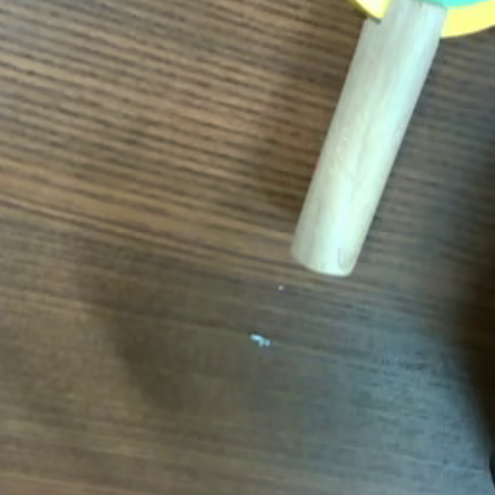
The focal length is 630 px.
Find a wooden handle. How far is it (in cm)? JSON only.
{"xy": [396, 52], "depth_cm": 11.9}
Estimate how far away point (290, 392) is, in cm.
17.5
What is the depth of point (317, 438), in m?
0.18
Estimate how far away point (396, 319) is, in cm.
16.5
